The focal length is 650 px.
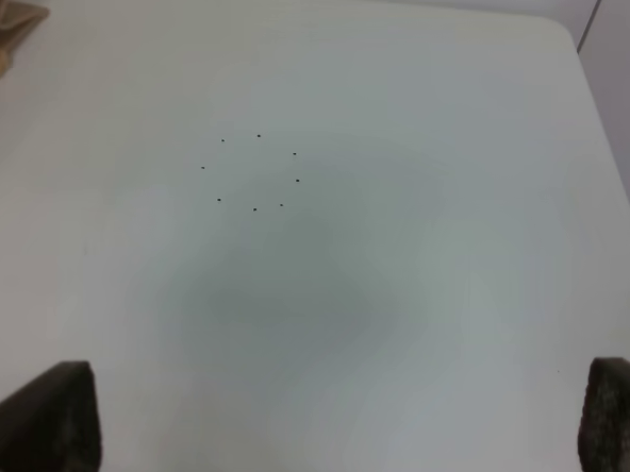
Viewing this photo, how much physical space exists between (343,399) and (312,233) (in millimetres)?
119

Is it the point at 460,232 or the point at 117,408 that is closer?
the point at 117,408

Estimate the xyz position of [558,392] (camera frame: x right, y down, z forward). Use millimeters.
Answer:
(135, 87, 362)

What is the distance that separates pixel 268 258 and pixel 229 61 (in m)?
0.21

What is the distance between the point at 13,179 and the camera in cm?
43.8

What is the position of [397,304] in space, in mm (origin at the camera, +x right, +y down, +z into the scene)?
(50, 42, 393)

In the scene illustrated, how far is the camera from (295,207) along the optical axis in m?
0.44

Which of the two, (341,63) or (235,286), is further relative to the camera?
(341,63)

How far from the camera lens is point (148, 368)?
0.35 metres

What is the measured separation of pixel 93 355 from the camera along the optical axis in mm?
357

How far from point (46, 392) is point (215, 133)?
398 mm

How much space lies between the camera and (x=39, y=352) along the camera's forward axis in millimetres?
356

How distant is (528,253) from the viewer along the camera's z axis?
1.405 ft

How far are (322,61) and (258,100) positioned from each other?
78mm

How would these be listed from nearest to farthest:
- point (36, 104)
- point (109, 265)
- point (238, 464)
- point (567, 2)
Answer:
1. point (238, 464)
2. point (109, 265)
3. point (36, 104)
4. point (567, 2)

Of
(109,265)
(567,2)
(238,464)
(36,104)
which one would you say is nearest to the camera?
(238,464)

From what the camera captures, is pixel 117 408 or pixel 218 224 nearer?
pixel 117 408

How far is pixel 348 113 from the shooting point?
1.674ft

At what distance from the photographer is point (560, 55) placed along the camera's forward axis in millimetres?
586

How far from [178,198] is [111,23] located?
21.8 cm

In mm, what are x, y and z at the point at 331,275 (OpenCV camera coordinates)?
(10, 25, 404)

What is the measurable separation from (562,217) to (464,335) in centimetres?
13.0

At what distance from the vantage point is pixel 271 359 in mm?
363
